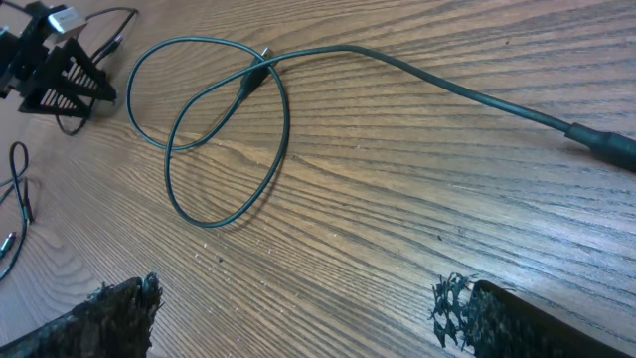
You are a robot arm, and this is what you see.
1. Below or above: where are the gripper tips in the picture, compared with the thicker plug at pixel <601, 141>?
Below
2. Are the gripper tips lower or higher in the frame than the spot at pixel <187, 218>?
Lower
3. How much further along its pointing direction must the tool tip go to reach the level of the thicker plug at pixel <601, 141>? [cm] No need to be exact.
5 centimeters
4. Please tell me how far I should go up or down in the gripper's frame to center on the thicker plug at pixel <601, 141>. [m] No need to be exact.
Up 0.03 meters
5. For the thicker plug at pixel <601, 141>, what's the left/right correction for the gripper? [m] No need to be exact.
Right 0.11 meters
